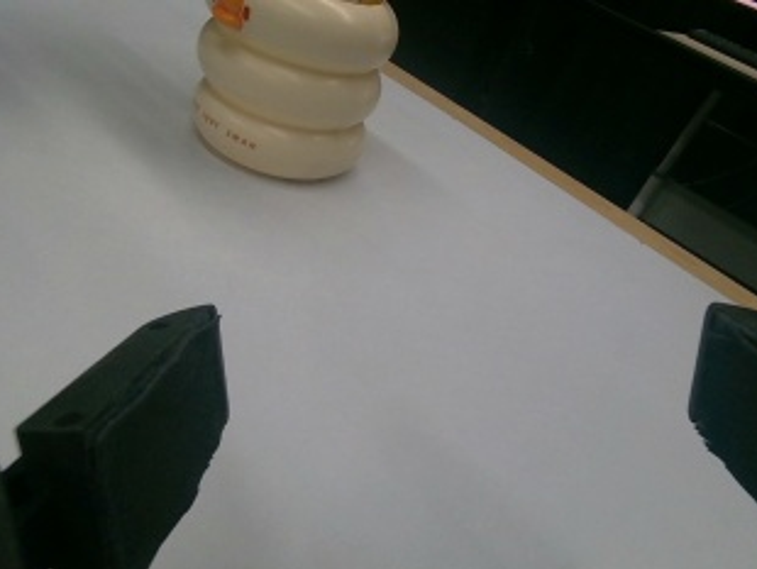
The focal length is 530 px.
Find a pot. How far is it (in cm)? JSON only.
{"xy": [291, 94], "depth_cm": 26.8}
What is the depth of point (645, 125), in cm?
152.6
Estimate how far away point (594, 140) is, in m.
1.61
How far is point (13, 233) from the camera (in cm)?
20.8
